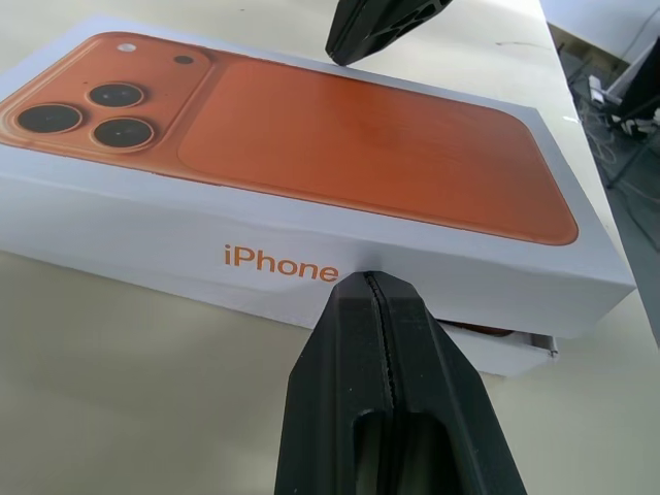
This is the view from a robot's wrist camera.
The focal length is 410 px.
Query: Tell me how far into the scene the surface at (509, 458) sits, measured from the camera. Use a full sentence.
Result: The photo places the surface at (509, 458) at a depth of 5.4 cm.
Query: whats closer to the camera the surface at (249, 267) or the surface at (239, 317)
Use a full sentence.
Result: Between the surface at (249, 267) and the surface at (239, 317), the one more in the foreground is the surface at (249, 267).
Query: Could you estimate how far the white box located at (515, 357) is from the camera? Use a full sentence.
Result: The white box located at (515, 357) has a depth from the camera of 11.9 cm.
Query: how about the surface at (233, 55), is it farther than 7.4 cm from the camera
(Y/N)
Result: Y
Query: What's the camera depth reading for the surface at (125, 70)? Use a full sentence.
Result: From the viewpoint of this photo, the surface at (125, 70) is 12.9 cm away.
Query: What distance is the surface at (305, 104) from the camera at? Use a full sentence.
Result: From the lens, the surface at (305, 104) is about 13.3 cm away.
Query: The surface at (394, 316) is how far from the camera? Use a full sentence.
Result: The camera sees the surface at (394, 316) at a depth of 7.1 cm.
